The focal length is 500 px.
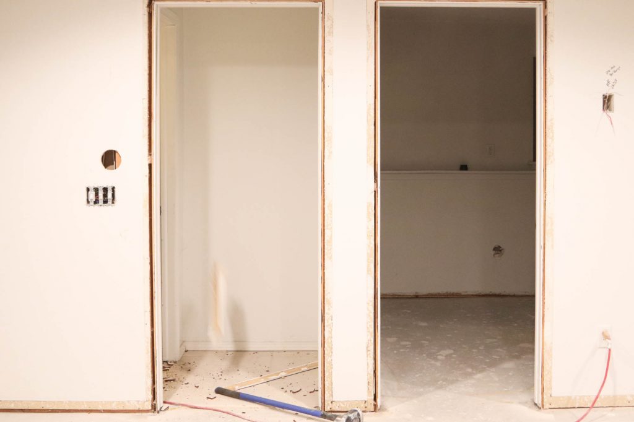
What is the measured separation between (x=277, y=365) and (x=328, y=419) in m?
0.93

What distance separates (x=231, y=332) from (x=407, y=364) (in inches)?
48.2

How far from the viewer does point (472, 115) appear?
5305 millimetres

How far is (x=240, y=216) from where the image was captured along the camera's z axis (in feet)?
11.5

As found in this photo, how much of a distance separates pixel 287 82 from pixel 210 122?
598mm

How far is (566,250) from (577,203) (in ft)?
0.81

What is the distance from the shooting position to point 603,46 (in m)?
2.55

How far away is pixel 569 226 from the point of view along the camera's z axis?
2559mm

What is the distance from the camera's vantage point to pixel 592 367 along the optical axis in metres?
2.57

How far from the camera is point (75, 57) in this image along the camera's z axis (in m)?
2.51

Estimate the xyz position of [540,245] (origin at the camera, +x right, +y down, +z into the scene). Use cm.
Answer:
(114, 18, 258)

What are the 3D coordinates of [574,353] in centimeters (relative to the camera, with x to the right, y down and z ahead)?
(131, 72, 256)

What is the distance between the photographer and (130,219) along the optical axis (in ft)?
8.32

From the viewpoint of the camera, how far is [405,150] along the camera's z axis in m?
5.34

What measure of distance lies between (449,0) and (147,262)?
6.62ft

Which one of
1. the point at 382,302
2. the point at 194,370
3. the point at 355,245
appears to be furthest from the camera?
the point at 382,302

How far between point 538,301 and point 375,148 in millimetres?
1152

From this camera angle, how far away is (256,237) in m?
3.52

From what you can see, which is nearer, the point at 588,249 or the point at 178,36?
the point at 588,249

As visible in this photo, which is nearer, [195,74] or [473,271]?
[195,74]

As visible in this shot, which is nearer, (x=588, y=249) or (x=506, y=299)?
(x=588, y=249)

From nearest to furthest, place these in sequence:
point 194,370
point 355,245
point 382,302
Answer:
point 355,245, point 194,370, point 382,302

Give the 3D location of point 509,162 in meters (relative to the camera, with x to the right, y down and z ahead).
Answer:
(2.04, -0.52, 5.35)
